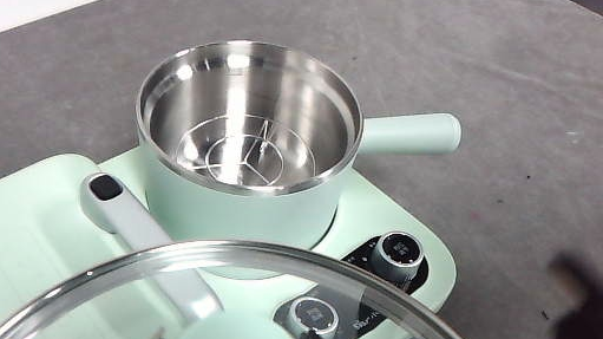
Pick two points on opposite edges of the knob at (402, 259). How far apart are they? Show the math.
True size ≈ 3.3 cm
Edges: (375, 244), (418, 269)
Size in the image = √((418 − 375)² + (269 − 244)²) = 50 px
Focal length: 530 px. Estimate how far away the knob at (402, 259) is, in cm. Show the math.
Depth = focal length × true size / size in the image = 530 × 3.3 / 50 = 35.0 cm
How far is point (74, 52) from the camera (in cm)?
63.5
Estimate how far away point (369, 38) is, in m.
0.691
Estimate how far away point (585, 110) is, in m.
0.622
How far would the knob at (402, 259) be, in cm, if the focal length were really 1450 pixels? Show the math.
Depth = focal length × true size / size in the image = 1450 × 3.3 / 50 = 95.7 cm
